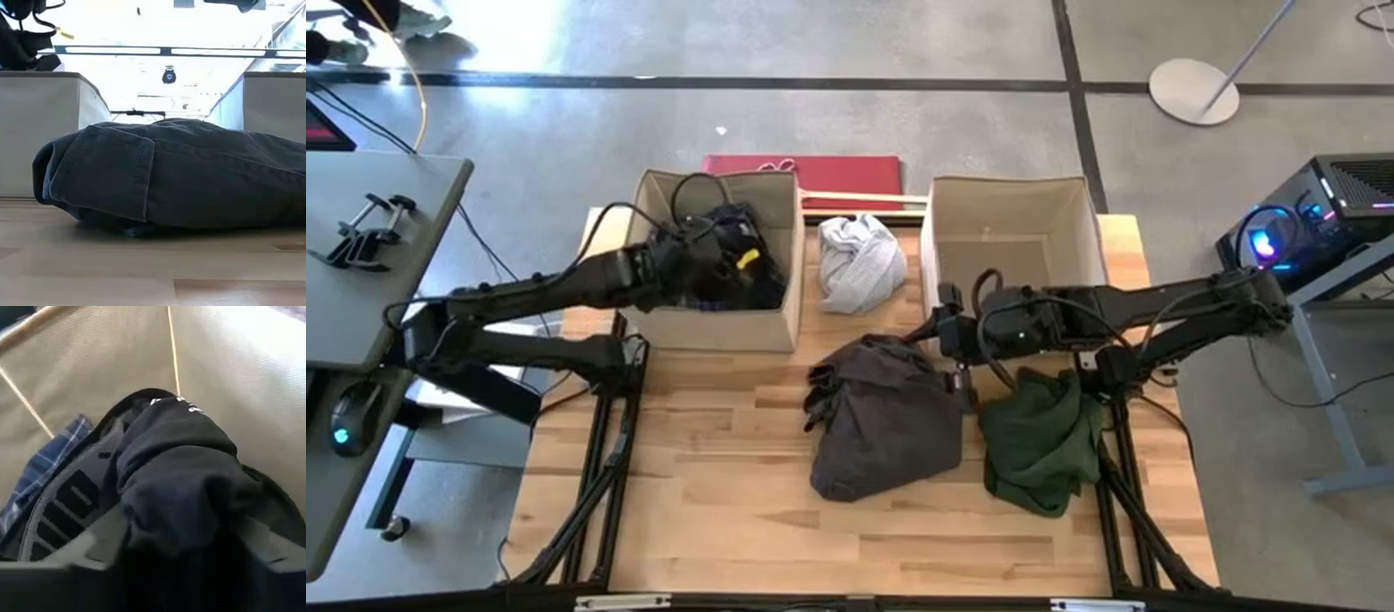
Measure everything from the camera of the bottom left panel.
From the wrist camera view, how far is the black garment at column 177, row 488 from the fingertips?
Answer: 3.5 centimeters.
